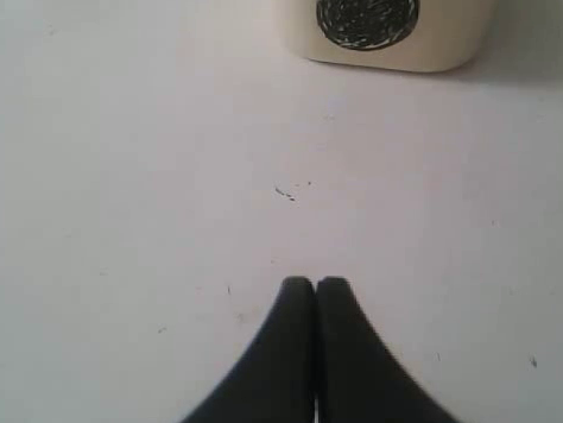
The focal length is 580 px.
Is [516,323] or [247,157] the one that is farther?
[247,157]

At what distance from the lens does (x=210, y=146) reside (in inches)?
14.30

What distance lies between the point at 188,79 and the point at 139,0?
0.132 m

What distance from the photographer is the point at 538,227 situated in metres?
0.313

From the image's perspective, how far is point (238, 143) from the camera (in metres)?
0.366

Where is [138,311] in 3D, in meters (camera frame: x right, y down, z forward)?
(-0.066, 0.046, 0.281)

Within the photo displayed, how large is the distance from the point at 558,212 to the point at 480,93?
11.5 centimetres

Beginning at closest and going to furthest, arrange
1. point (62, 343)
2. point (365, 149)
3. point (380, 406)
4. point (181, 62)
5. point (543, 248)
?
point (380, 406)
point (62, 343)
point (543, 248)
point (365, 149)
point (181, 62)

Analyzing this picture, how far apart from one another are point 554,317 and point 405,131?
0.148 m

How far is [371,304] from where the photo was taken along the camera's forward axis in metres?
0.280

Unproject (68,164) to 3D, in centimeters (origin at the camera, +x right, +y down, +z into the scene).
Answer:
(-12.6, -2.8, 35.4)

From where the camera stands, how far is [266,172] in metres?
0.346

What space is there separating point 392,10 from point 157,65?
6.91 inches

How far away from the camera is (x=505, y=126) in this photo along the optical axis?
14.69 inches

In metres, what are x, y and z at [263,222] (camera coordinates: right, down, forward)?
(-0.010, 0.006, 0.318)

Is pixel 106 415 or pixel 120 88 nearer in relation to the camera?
pixel 106 415

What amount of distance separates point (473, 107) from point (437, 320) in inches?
6.90

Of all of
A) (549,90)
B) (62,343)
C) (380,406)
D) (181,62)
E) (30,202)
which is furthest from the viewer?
(181,62)

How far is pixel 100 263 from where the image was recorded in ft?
0.988

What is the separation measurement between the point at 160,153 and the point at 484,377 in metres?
0.219

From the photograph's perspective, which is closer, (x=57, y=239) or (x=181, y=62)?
(x=57, y=239)

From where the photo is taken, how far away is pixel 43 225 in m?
0.320

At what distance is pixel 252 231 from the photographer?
31.4cm
